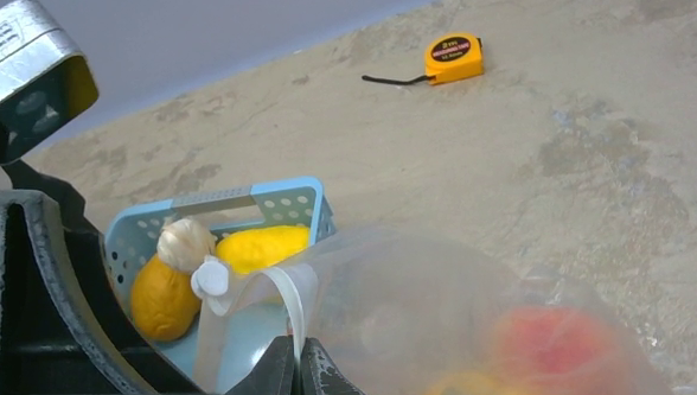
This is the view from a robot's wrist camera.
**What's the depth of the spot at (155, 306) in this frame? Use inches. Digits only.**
16.4

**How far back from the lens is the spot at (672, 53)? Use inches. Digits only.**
18.4

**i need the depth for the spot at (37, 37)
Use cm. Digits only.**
14.8

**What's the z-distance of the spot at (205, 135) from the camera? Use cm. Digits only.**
63.6

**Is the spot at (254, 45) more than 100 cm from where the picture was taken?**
no

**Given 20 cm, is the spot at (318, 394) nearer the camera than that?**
yes

